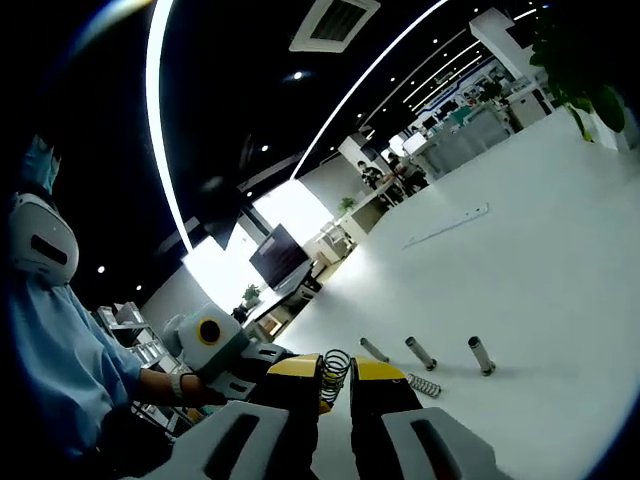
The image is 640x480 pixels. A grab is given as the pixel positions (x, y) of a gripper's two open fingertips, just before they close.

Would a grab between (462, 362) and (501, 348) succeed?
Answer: Yes

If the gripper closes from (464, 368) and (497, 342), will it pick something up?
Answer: Yes

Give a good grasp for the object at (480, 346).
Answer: [[468, 363], [494, 348]]

